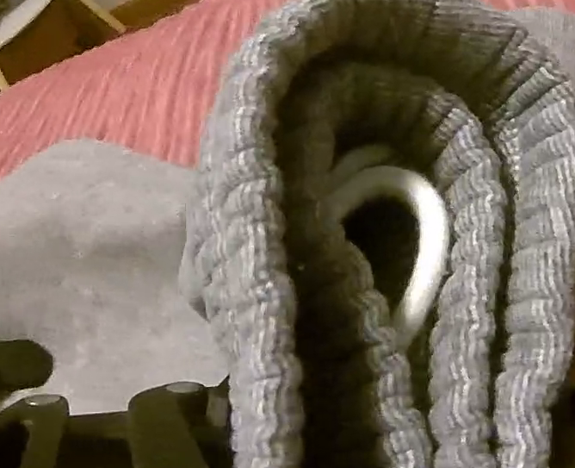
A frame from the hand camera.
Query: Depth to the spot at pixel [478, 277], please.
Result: In this image, the depth of the spot at pixel [478, 277] is roughly 10.0 cm.
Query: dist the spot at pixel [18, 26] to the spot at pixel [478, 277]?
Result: A string stretched from the spot at pixel [18, 26] to the spot at pixel [478, 277] would measure 203.5 cm.
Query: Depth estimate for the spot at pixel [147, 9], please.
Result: From the viewpoint of this photo, the spot at pixel [147, 9] is 202.4 cm away.
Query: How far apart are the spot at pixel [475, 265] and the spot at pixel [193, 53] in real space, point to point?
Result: The real-world distance between the spot at pixel [475, 265] and the spot at pixel [193, 53] is approximately 44.1 cm.
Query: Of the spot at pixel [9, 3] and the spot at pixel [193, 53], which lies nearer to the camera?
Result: In the depth comparison of the spot at pixel [9, 3] and the spot at pixel [193, 53], the closer one is the spot at pixel [193, 53].
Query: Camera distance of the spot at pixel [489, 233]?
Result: The depth of the spot at pixel [489, 233] is 10.2 cm.
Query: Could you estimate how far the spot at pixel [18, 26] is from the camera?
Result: The distance between the lens and the spot at pixel [18, 26] is 181.7 cm.
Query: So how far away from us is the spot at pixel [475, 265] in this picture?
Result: The distance from the camera to the spot at pixel [475, 265] is 10.1 cm.
